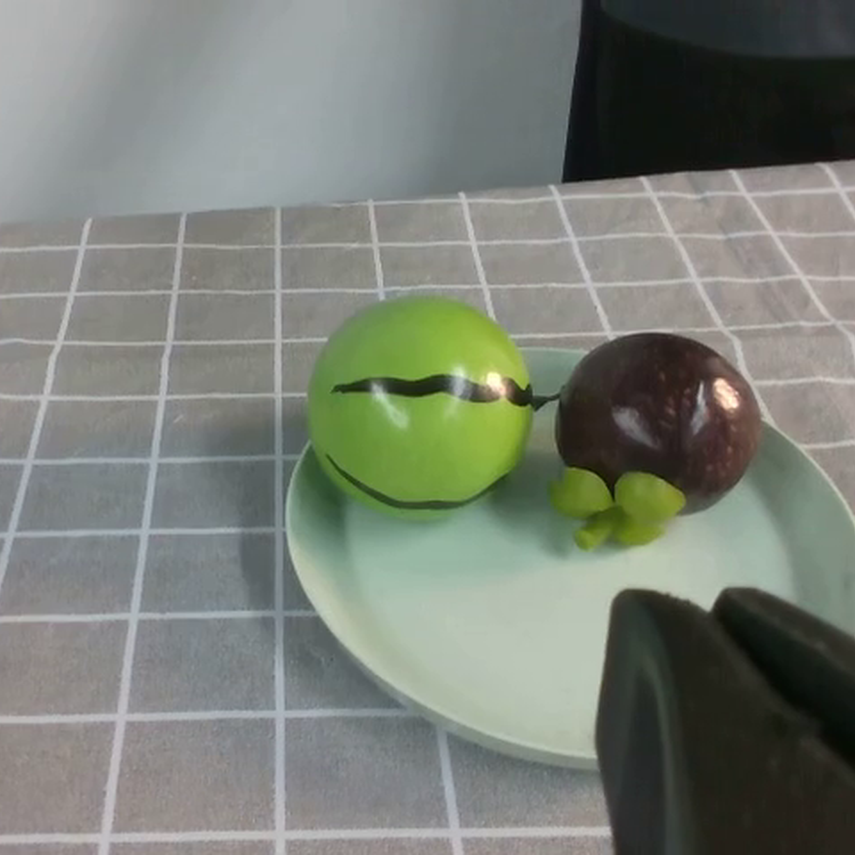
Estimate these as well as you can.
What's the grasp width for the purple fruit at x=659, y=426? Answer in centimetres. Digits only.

6.6

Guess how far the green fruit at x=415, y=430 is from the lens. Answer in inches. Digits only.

14.1

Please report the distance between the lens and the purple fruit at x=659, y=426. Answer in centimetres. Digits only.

35.6

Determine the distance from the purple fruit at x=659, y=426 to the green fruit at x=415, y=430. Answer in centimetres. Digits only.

8.0

